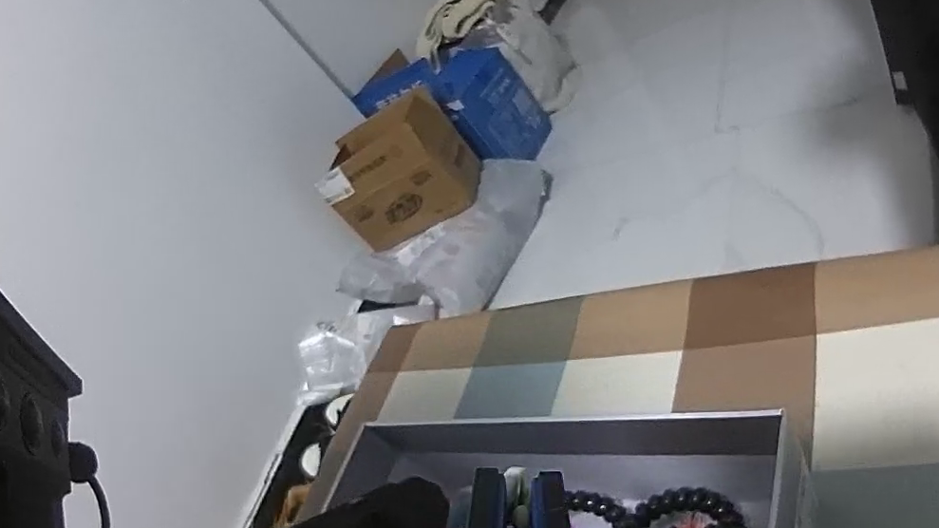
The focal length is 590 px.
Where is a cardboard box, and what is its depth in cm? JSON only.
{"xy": [400, 175], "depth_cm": 109.3}
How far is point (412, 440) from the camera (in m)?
0.250
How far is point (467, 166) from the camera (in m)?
1.168
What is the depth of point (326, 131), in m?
1.235
